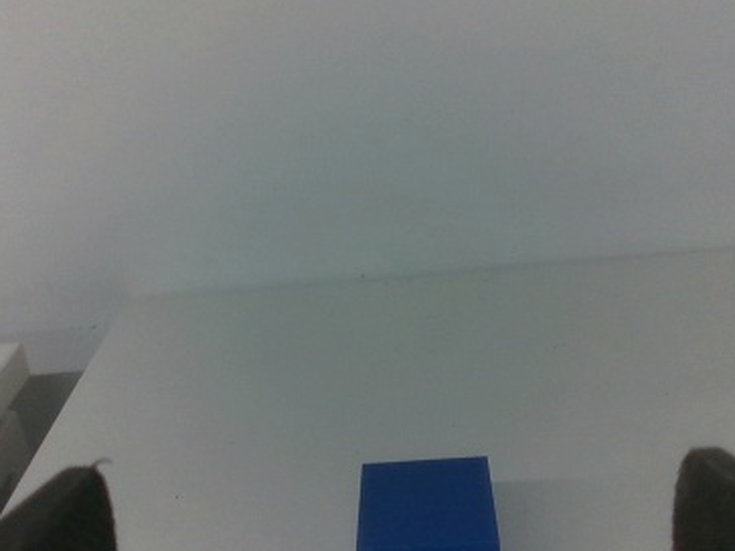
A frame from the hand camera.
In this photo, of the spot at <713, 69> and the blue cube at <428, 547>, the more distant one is the spot at <713, 69>.
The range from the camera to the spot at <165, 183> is 607 mm.
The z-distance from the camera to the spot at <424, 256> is 627 mm.
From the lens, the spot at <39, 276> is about 639 mm away.
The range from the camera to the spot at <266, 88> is 578 mm.
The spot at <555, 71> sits 571 mm from the camera.
